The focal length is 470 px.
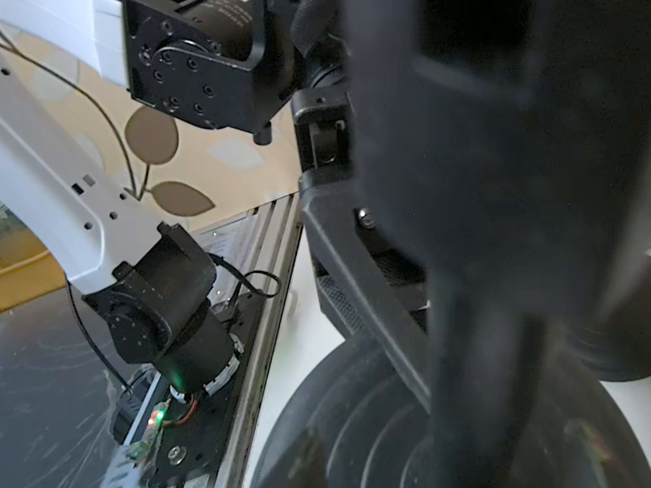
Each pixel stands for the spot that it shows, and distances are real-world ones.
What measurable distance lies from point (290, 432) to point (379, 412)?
26mm

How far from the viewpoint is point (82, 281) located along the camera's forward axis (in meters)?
0.442

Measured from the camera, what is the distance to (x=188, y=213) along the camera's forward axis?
829mm

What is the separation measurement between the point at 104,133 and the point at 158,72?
1.781 feet

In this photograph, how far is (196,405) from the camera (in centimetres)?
49.8

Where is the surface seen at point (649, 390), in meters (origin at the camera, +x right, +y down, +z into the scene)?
(0.220, 0.094, 0.293)

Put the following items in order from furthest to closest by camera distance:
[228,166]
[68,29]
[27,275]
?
[27,275] → [228,166] → [68,29]

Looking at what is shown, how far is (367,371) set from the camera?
0.143 meters

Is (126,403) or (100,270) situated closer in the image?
(100,270)

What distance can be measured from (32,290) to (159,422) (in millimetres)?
497

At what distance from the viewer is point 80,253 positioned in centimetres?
43.3

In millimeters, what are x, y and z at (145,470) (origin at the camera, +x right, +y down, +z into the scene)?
(-143, 175, 475)

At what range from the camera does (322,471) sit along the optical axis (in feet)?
0.333

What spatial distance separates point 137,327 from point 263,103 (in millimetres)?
254

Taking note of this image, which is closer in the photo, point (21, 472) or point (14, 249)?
point (21, 472)

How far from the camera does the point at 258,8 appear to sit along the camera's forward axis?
246 millimetres

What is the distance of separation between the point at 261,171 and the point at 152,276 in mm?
345

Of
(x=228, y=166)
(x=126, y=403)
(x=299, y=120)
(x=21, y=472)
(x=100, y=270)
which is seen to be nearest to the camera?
(x=299, y=120)

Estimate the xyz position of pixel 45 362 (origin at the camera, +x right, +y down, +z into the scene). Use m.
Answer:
(-0.338, 0.132, 0.721)

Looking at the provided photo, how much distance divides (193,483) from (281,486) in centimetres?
39.8

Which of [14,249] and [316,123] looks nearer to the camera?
[316,123]

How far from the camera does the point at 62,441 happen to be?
578mm

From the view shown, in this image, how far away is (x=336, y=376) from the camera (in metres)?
0.148
